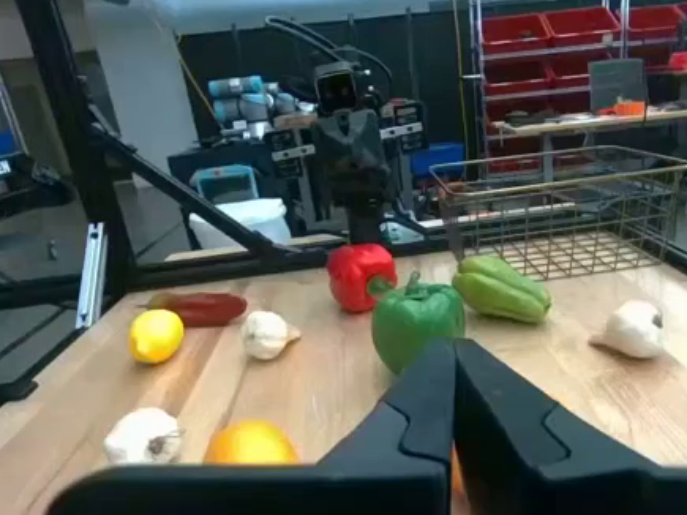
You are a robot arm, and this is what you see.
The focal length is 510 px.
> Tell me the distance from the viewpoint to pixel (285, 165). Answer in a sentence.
Pixel (285, 165) has a depth from the camera of 0.604 meters.
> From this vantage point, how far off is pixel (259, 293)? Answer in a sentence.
The depth of pixel (259, 293) is 0.710 meters.
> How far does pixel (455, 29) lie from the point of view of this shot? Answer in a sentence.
The depth of pixel (455, 29) is 3.964 meters.
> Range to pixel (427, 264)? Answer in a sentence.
The camera sees pixel (427, 264) at a depth of 0.714 meters.
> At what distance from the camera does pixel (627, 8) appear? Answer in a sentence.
In camera coordinates, pixel (627, 8) has a depth of 3.795 meters.
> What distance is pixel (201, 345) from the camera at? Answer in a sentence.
From the lens, pixel (201, 345) is about 0.577 meters away.
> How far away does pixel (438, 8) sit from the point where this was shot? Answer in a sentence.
The z-distance from the camera to pixel (438, 8) is 3.962 meters.
